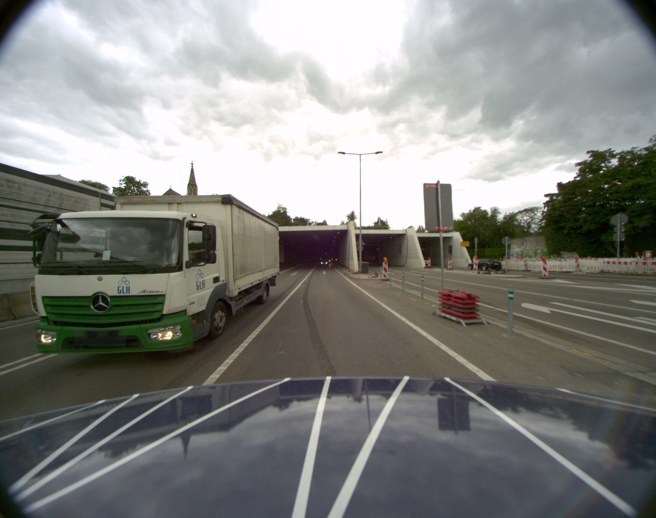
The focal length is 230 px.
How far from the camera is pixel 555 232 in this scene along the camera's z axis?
26443 mm

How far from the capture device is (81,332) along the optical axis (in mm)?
3539

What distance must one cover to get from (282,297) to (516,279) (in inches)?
627

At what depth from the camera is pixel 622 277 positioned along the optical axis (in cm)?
1677

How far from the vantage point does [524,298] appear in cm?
878

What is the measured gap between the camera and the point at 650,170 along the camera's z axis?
745 inches

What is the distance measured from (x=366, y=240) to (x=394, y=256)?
10.5 meters

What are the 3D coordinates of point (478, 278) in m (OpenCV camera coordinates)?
(11.04, 1.22, 17.06)

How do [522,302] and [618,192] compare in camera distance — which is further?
[618,192]

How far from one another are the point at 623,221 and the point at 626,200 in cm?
630

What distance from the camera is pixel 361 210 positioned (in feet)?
70.2

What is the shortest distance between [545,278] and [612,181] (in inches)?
551

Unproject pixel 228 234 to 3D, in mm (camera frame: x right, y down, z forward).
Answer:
(-2227, -597, 5112)

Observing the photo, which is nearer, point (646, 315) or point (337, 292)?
point (646, 315)

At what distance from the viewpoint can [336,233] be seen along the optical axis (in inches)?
1404

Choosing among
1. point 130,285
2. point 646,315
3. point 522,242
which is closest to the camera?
point 130,285

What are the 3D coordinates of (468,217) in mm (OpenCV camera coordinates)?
(28957, -9248, 47926)

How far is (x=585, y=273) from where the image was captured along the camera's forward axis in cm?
2005

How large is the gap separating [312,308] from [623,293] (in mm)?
12776

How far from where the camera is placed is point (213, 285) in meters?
4.53

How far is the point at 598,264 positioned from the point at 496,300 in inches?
760

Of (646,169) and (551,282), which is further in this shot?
(646,169)

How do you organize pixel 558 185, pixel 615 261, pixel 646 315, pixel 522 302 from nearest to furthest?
pixel 646 315 < pixel 522 302 < pixel 615 261 < pixel 558 185
